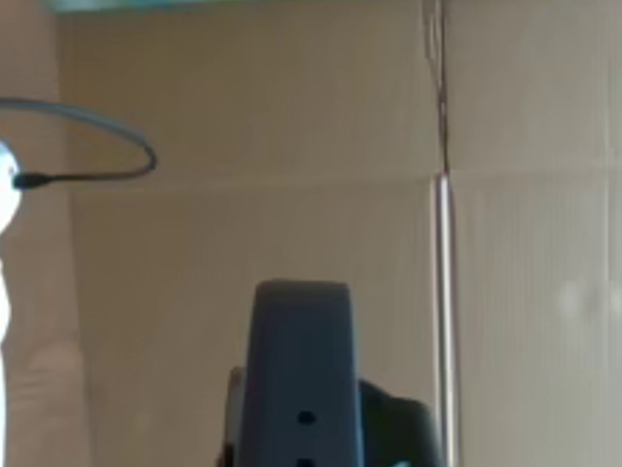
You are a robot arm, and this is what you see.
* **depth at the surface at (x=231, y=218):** 43 in
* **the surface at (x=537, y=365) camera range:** 44 in
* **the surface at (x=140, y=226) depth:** 43 in
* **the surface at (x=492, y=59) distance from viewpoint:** 44 in
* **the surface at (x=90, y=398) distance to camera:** 43 in
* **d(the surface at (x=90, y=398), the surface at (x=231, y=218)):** 11 in
